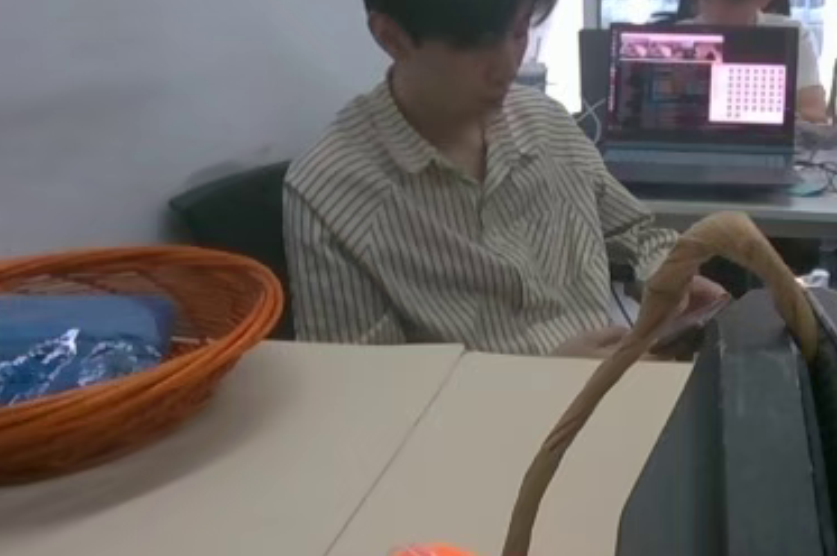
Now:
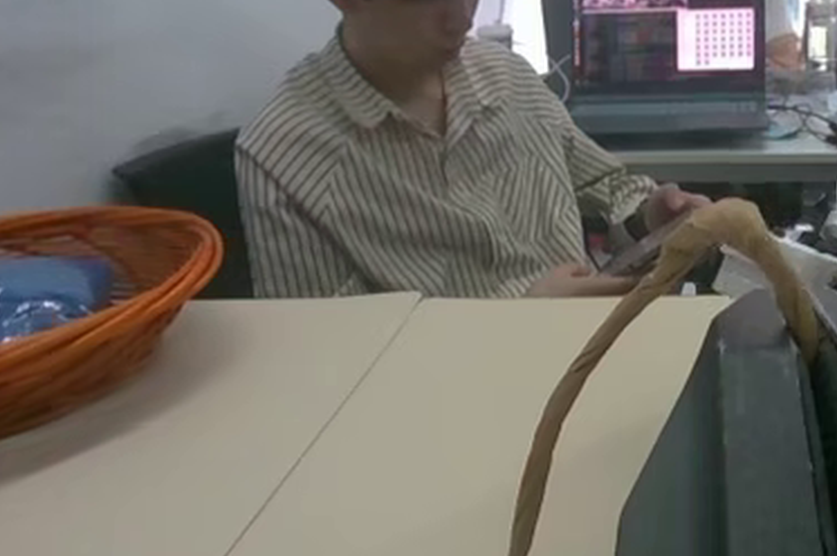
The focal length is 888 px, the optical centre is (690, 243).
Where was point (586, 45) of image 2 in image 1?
[621, 92]
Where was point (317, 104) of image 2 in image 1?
[364, 146]
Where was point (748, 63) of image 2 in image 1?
[778, 118]
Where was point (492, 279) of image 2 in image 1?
[520, 322]
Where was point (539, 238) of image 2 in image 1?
[568, 284]
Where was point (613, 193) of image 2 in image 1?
[641, 243]
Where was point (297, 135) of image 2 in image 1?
[344, 176]
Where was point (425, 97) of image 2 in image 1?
[466, 145]
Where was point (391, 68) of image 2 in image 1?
[437, 114]
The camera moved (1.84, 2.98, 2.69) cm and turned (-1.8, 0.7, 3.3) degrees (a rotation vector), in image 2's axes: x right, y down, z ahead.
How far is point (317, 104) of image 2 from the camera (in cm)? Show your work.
In image 1: (364, 146)
Lens distortion: small
Without the rotation = (364, 146) rotated by (1.8, -0.7, -3.3) degrees = (345, 137)
Parallax in y = 137 - 104 = 33 px
Pixels from centre = 137 - 243 = -106 px
Depth = (focal length × move down - pixels from centre × move ahead) / parallax = (888 × 2.98 - (-106) × 2.69) / 33 = (2646.24 - (-285.14)) / 33 = 2931.38 / 33 = 88.8 cm
